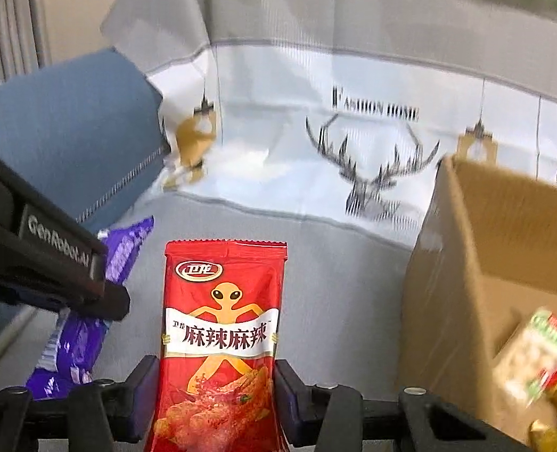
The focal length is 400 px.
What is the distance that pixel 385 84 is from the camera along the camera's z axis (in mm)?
526

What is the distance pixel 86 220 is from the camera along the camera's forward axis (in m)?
0.370

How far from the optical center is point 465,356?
148 millimetres

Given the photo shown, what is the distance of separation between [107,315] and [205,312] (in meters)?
0.053

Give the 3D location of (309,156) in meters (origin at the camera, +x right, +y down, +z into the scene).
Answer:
(0.044, -0.099, 0.557)

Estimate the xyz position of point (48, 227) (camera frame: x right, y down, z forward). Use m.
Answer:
(-0.061, -0.001, 0.094)

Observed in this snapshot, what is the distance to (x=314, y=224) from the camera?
0.426 meters

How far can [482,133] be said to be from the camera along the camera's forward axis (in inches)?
19.99

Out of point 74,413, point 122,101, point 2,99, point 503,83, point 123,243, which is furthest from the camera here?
point 503,83

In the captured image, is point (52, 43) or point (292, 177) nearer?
point (292, 177)

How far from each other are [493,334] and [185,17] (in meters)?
0.525

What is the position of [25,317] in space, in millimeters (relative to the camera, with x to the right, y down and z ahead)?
(-214, 74, 284)

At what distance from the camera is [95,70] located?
1.403 ft

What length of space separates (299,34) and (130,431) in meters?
0.545

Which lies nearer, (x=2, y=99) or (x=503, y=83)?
(x=2, y=99)

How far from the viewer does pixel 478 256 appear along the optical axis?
338mm

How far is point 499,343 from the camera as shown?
27.5cm

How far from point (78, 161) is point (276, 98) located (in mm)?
296

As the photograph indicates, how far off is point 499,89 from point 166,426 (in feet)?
1.910

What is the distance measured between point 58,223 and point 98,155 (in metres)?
0.312

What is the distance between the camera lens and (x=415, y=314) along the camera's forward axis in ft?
0.915

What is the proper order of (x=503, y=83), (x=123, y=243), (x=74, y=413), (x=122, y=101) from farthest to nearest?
(x=503, y=83)
(x=122, y=101)
(x=123, y=243)
(x=74, y=413)
